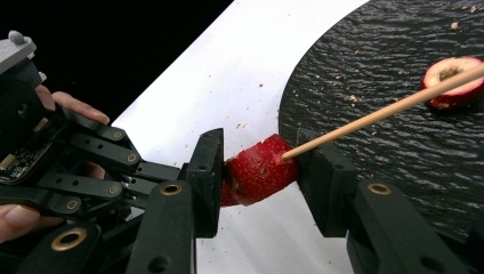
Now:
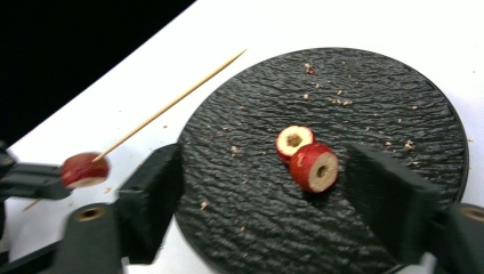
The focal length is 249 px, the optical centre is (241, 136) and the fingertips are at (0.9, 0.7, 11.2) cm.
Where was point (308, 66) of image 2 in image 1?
out of view
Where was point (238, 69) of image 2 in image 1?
[345, 9]
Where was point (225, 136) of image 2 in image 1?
[339, 85]
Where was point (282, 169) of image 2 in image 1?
[428, 116]
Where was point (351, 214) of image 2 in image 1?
out of view
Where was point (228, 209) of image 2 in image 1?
[357, 163]
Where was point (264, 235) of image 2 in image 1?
[416, 193]
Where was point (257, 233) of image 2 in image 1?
[406, 190]
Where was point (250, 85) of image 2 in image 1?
[366, 25]
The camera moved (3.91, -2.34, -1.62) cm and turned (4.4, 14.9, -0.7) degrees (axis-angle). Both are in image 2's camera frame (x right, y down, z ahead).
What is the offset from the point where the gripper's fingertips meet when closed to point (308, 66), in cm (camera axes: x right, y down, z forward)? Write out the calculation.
Same point in image 1: out of view, so can't triangulate
Depth by eye ≈ 23.3 cm
Right of the camera = (x - centre x) * depth / focal length = (308 - 241) * 23.3 / 249 = 6.3 cm
Down from the camera = (y - centre y) * depth / focal length = (66 - 136) * 23.3 / 249 = -6.6 cm
Offset = (right, down, depth) - fingertips = (6.3, -6.6, 23.3) - (0.9, 0.7, 11.2) = (5.4, -7.3, 12.1) cm
Between the fingers? no
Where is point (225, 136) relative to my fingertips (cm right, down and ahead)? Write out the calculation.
Same point in image 1: (339, 85)
Lens distortion: small
With the camera's turn undone = (339, 85) rotated by (-4.4, -14.9, 0.7) degrees = (269, 108)
Parallax in x = 269 - 225 = 44 px
Pixels from centre = 269 - 241 = 28 px
Depth = (focal length * move right - pixels from centre * move ahead) / parallax = (249 * 3.91 - 28 * (-1.62)) / 44 = (973.59 - (-45.36)) / 44 = 1018.95 / 44 = 23.2 cm
Right of the camera = (x - centre x) * depth / focal length = (225 - 241) * 23.2 / 249 = -1.5 cm
Down from the camera = (y - centre y) * depth / focal length = (136 - 136) * 23.2 / 249 = 0.0 cm
Offset = (right, down, depth) - fingertips = (-1.5, 0.0, 23.2) - (0.9, 0.7, 11.2) = (-2.4, -0.7, 12.0) cm
Between the fingers? no
